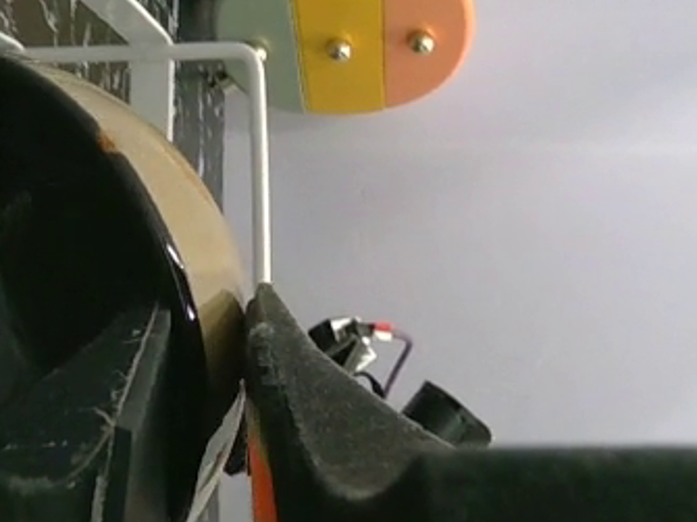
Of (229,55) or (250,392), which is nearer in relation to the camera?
(250,392)

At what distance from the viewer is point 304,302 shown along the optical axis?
0.95m

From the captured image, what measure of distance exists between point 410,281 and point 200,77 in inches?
13.23

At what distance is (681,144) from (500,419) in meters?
0.35

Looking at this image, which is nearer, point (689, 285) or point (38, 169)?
point (38, 169)

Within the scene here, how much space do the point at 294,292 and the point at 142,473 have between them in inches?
33.67

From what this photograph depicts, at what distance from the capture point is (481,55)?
0.94 meters

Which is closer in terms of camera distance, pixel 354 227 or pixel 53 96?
pixel 53 96

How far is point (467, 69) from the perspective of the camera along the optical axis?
0.94 m

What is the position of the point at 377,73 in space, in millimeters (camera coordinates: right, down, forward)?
(27, -179, 783)

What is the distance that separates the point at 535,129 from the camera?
939 mm

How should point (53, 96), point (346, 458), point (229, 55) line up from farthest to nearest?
1. point (229, 55)
2. point (53, 96)
3. point (346, 458)

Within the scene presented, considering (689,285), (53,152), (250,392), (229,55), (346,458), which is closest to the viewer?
(346,458)

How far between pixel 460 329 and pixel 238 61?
720 mm

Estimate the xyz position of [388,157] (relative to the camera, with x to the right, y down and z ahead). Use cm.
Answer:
(4.3, -12.0, 94.6)

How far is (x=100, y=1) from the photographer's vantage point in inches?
8.23

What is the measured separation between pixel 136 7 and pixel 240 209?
71.5 centimetres

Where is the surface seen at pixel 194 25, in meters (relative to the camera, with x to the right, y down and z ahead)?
(-0.144, -0.221, 0.744)

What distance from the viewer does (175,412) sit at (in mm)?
124

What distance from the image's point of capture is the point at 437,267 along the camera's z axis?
941mm

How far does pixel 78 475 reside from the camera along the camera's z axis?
0.194 feet

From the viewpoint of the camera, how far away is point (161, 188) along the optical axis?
129 mm

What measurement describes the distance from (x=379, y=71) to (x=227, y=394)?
678mm
